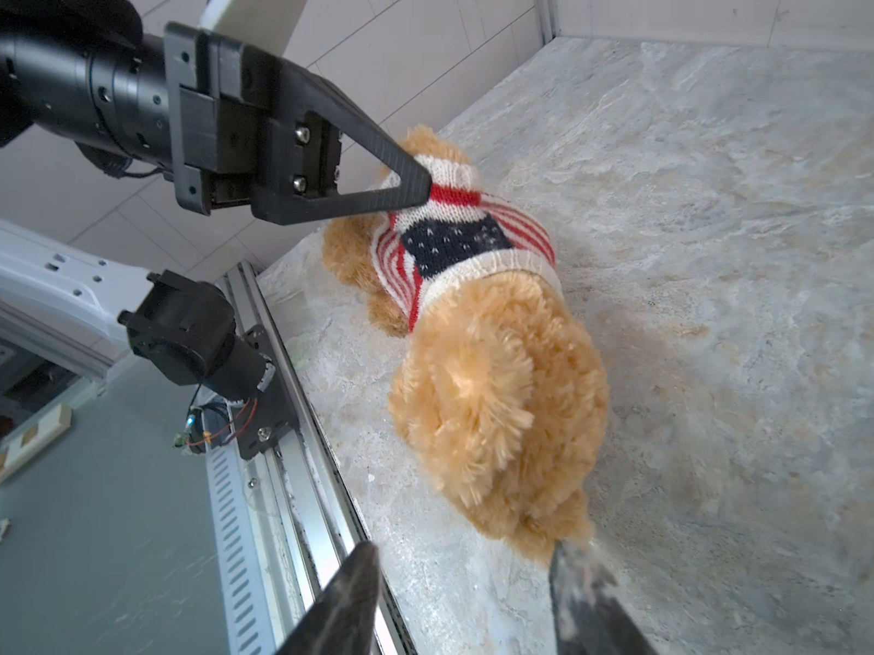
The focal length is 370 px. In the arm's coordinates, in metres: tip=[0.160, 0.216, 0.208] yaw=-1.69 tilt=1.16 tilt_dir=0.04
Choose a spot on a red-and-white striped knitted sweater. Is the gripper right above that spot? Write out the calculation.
Red-and-white striped knitted sweater: at (463, 243)
Where the gripper would land: (554, 621)
Error right in the image ≈ 0.003 m
Error up in the image ≈ 0.131 m
Image right, in the arm's axes = (cos(yaw), sin(yaw)) = (cos(-1.69), sin(-1.69)) = (-0.119, -0.993)
Image up, in the arm's axes = (-sin(yaw), cos(yaw)) = (0.993, -0.119)
Move = error right × image right + error up × image up = 0.003 × (-0.119, -0.993) + 0.131 × (0.993, -0.119) = (0.130, -0.019) m
New position = tip + move = (0.160, 0.216) + (0.130, -0.019) = (0.290, 0.197) m
Distance to move = √(0.130² + (-0.019)²) = 0.131 m
Lined up (within 0.02 m)? 0.131 ≥ 0.02, so no
